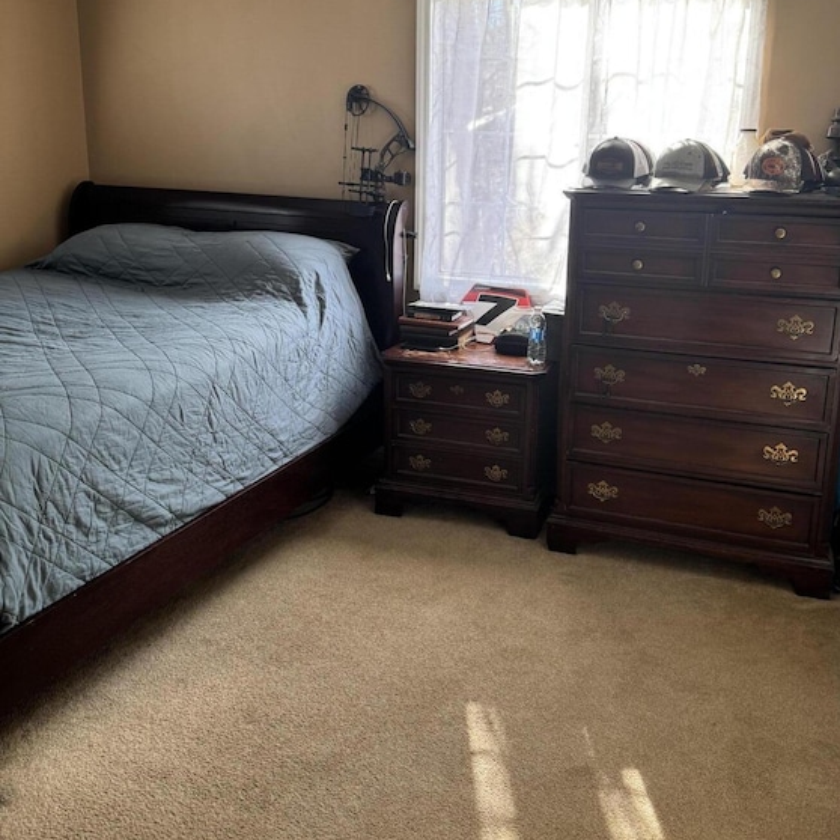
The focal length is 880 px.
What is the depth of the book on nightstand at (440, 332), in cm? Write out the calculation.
Endpoints: (399, 334), (473, 330)
Real size ≈ 27.5 cm
Apparent size = √((473 - 399)² + (334 - 330)²) = 74 px
Distance from the camera = focal length × real size / apparent size = 880 × 27.5 / 74 = 327.0 cm
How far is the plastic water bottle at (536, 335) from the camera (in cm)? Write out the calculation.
Endpoints: (538, 311), (535, 367)
Real size ≈ 20.2 cm
Apparent size = √((538 - 535)² + (367 - 311)²) = 56 px
Distance from the camera = focal length × real size / apparent size = 880 × 20.2 / 56 = 317.4 cm
